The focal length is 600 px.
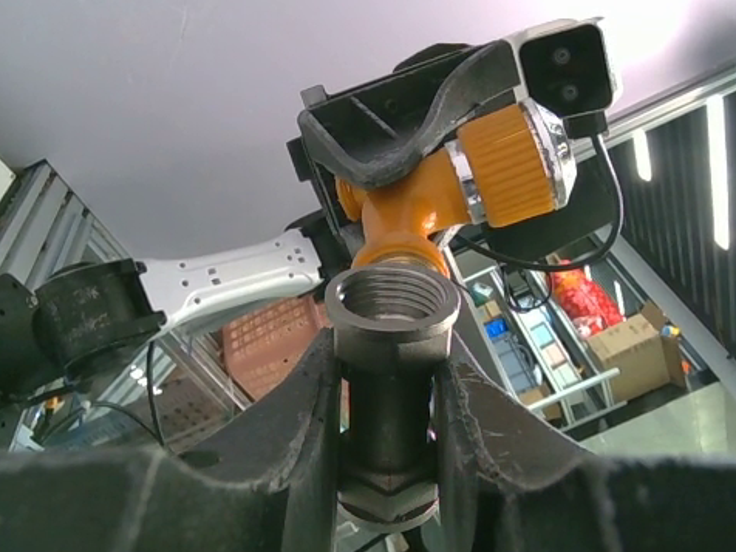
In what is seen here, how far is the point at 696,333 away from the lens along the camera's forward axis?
423.6cm

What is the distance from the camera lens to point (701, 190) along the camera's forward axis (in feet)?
12.147

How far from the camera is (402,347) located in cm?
10.9

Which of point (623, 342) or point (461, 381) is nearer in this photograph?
point (461, 381)

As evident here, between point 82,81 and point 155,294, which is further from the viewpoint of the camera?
point 82,81

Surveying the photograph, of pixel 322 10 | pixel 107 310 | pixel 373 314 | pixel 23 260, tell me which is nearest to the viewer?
pixel 373 314

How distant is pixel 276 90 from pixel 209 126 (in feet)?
0.312

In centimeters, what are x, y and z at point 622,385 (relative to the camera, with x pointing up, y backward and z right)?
(-78.8, -422.7, 182.6)

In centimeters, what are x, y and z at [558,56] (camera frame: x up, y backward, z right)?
(10.5, -28.2, 9.2)

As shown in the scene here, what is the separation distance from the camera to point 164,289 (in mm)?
515

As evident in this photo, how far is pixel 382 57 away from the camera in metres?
0.734

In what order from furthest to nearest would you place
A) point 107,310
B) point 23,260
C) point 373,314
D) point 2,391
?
point 23,260 → point 2,391 → point 107,310 → point 373,314

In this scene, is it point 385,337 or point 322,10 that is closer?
point 385,337

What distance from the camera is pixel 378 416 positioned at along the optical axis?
117 mm

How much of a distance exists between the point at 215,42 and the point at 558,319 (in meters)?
3.916

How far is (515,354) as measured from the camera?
424.1cm

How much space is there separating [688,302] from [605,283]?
2.065 ft

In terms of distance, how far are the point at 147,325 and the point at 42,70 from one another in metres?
0.379

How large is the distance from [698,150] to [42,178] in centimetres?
377.5

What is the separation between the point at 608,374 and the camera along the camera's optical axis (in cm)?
407.6

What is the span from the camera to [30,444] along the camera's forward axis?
1.764 ft

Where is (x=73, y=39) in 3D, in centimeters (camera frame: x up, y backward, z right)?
(25.9, -66.7, -32.2)

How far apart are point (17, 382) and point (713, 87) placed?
35.66 inches
